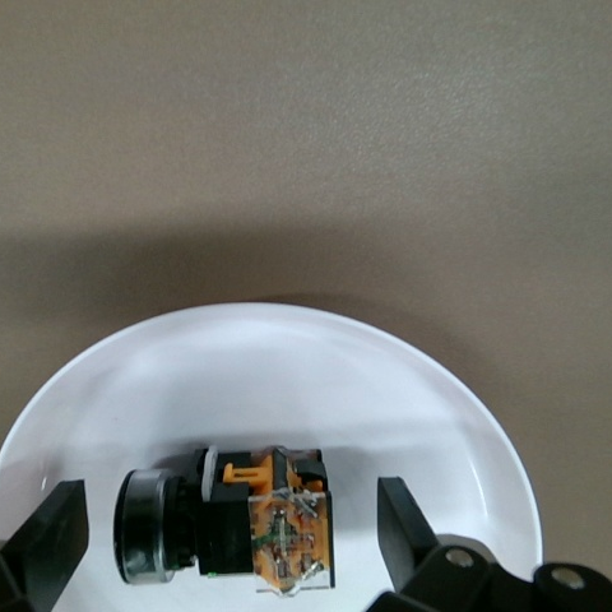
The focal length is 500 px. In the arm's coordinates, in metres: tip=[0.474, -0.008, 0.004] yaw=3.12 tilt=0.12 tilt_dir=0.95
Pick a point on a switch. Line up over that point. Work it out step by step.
Switch: pixel (226, 525)
Spot straight below the gripper: (231, 487)
Offset right in the image ≈ 0.000 m
Offset up in the image ≈ -0.003 m
Image right, in the arm's axes = (cos(yaw), sin(yaw)) = (cos(3.12), sin(3.12)) = (-1.000, 0.022)
Image up, in the arm's axes = (-sin(yaw), cos(yaw)) = (-0.022, -1.000)
Move = offset right × image right + offset up × image up = 0.000 × (-1.000, 0.022) + (-0.003) × (-0.022, -1.000) = (0.000, 0.003) m
Target = tip + move = (0.474, -0.008) + (0.000, 0.003) = (0.474, -0.005) m
Distance to move = √(0.000² + 0.003²) = 0.003 m
Already lined up (within 0.02 m)? 0.003 < 0.02, so yes
